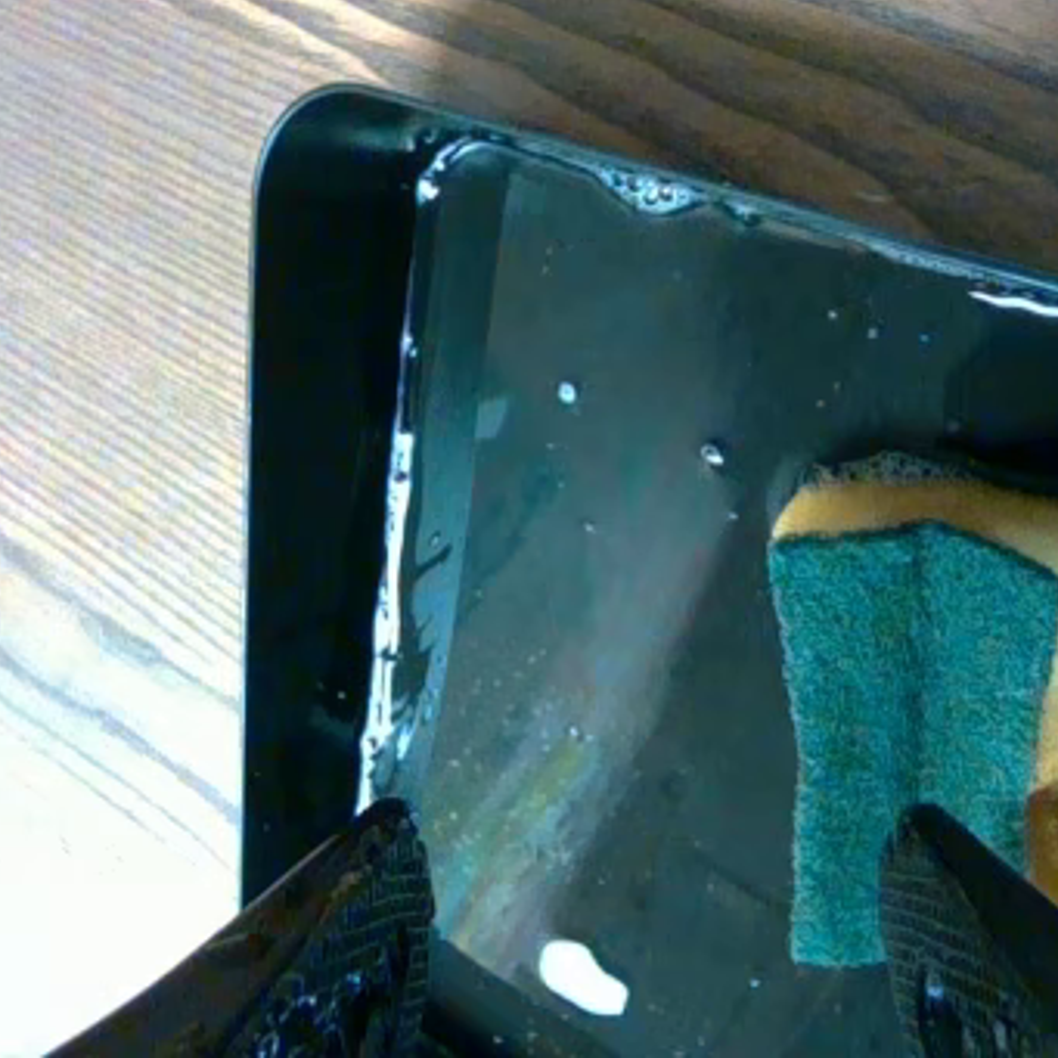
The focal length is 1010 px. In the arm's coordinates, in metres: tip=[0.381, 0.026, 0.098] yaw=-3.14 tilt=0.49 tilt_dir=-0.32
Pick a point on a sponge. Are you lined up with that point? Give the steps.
Sponge: pixel (944, 575)
Going straight down, the gripper lands at: (855, 598)
Error right in the image: about 0.013 m
Error up in the image: about 0.006 m
Image right, in the arm's axes = (cos(yaw), sin(yaw)) = (cos(-3.14), sin(-3.14)) = (-1.000, -0.002)
Image up, in the arm's axes = (-sin(yaw), cos(yaw)) = (0.002, -1.000)
Move = error right * image right + error up * image up = 0.013 * (-1.000, -0.002) + 0.006 * (0.002, -1.000) = (-0.013, -0.006) m
New position = tip + move = (0.381, 0.026) + (-0.013, -0.006) = (0.368, 0.020) m
Length of the move = sqrt((-0.013)^2 + (-0.006)^2) = 0.014 m
Lined up (within 0.02 m)? 0.014 < 0.02, so yes
